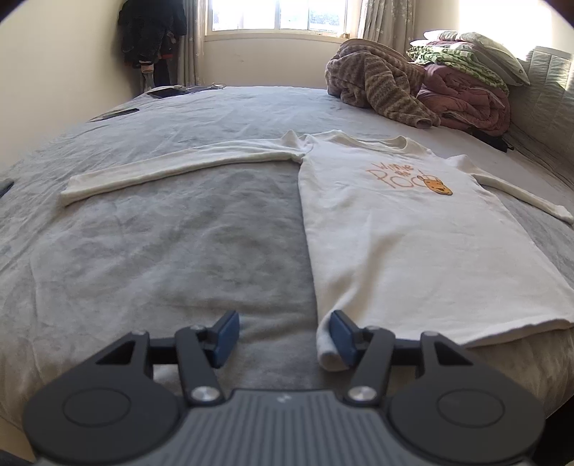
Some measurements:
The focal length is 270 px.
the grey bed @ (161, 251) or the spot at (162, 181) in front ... The grey bed @ (161, 251)
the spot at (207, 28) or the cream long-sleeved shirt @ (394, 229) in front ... The cream long-sleeved shirt @ (394, 229)
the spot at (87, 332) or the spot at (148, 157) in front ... The spot at (87, 332)
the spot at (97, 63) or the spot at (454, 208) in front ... The spot at (454, 208)
